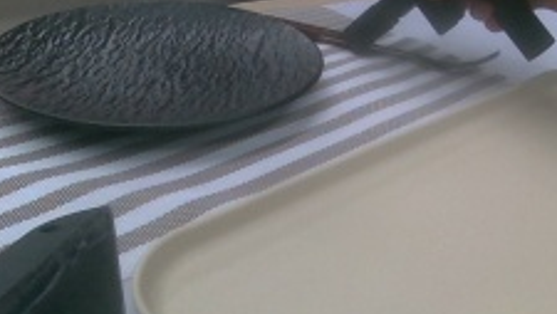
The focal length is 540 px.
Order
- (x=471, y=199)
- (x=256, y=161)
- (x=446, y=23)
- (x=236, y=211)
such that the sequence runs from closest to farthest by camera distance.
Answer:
(x=236, y=211)
(x=471, y=199)
(x=256, y=161)
(x=446, y=23)

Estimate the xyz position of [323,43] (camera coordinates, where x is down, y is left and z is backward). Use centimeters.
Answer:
(-9.5, -3.8, -45.7)

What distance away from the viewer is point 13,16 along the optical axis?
1454 millimetres

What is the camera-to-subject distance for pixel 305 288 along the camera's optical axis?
0.210m

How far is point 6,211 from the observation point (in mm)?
246

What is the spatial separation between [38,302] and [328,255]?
0.167 meters

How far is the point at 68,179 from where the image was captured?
26.9 centimetres

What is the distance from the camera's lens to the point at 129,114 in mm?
304

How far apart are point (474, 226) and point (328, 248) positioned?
0.074 meters

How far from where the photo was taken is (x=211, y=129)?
1.043 ft

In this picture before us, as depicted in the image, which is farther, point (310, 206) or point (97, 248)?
point (310, 206)

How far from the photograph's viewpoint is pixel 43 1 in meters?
1.486

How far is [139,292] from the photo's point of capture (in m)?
0.190

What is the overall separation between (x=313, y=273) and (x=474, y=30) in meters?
0.384

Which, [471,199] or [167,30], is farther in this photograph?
[167,30]

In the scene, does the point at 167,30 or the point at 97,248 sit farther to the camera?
the point at 167,30

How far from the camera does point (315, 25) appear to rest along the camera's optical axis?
50.0 cm

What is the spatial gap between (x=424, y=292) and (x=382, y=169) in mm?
89

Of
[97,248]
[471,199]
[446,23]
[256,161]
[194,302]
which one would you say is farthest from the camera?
[446,23]

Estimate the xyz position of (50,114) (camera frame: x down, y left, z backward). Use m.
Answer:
(-0.020, 0.113, -0.278)

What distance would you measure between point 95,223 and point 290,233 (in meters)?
0.157

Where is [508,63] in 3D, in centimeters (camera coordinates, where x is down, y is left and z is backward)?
(-7.9, -19.4, -44.6)

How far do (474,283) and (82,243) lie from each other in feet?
0.587
